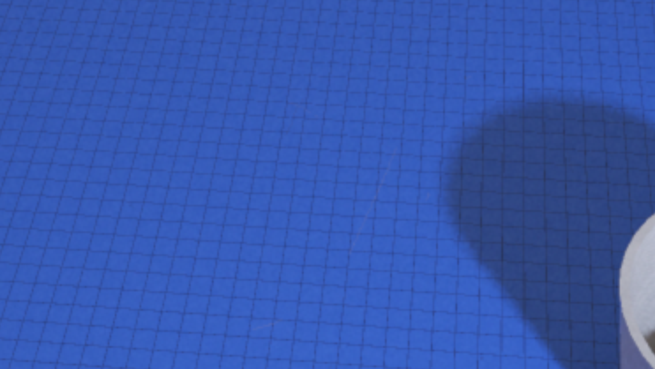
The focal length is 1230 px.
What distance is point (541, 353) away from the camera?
17.63 inches

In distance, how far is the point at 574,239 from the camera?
48.0 centimetres

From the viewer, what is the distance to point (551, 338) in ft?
1.483

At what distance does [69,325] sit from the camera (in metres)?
0.460
